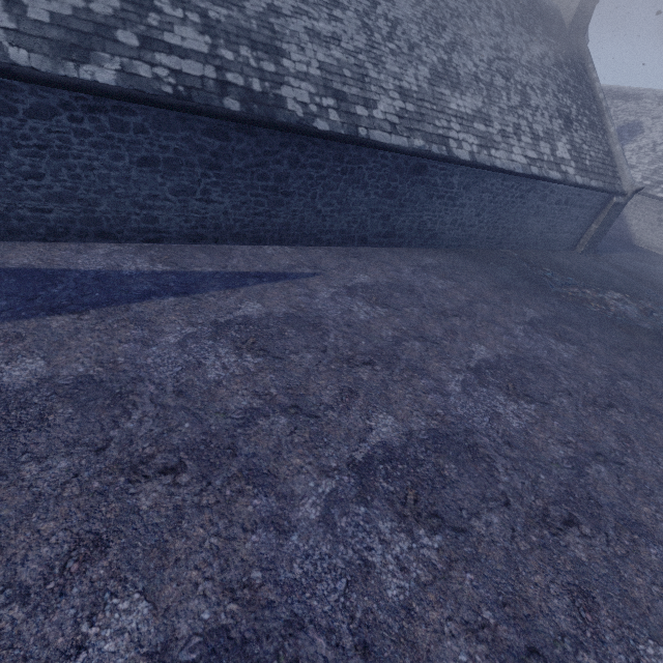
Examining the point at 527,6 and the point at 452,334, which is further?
the point at 527,6

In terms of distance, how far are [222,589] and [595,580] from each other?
3.82 metres

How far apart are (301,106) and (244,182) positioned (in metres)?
2.13

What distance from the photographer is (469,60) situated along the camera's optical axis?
11.1 m

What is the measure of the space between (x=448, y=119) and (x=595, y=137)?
9.70 m

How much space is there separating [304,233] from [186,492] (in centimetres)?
731

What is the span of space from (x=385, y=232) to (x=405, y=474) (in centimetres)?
809

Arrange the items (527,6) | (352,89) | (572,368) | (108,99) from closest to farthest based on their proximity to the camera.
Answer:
1. (108,99)
2. (572,368)
3. (352,89)
4. (527,6)

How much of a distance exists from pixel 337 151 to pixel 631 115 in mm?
29832

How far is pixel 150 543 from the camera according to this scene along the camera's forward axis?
2.96 metres

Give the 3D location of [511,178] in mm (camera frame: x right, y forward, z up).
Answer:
(6269, 11562, 5330)

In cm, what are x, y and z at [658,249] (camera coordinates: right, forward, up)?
(2060, 2089, 519)

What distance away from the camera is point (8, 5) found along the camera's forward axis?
205 inches

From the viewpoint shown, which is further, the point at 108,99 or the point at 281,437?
the point at 108,99

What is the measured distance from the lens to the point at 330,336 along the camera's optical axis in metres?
6.13

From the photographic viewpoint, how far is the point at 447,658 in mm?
2750

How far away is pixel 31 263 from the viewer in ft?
19.7

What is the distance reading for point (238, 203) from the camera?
795cm

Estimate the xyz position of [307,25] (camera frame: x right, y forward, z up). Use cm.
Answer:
(-59, 800, 739)

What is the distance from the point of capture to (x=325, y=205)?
899cm

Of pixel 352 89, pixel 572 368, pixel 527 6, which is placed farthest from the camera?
pixel 527 6

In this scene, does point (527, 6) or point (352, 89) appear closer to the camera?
point (352, 89)

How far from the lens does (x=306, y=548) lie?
3.19m
